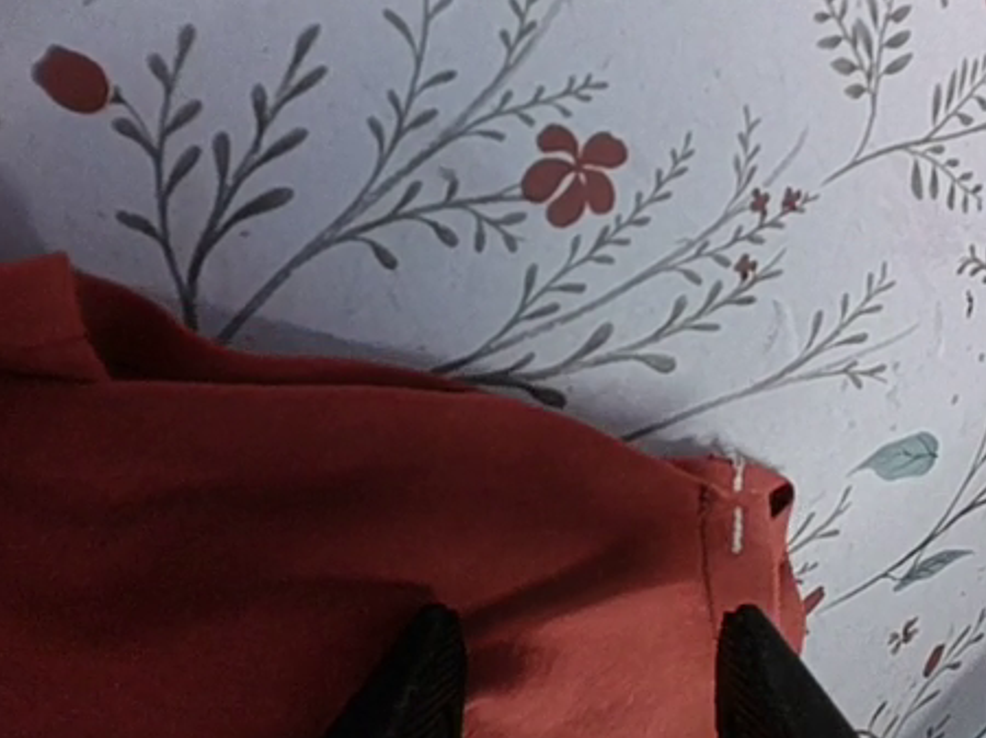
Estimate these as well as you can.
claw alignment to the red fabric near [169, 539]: Left: 5 cm, then up: 2 cm
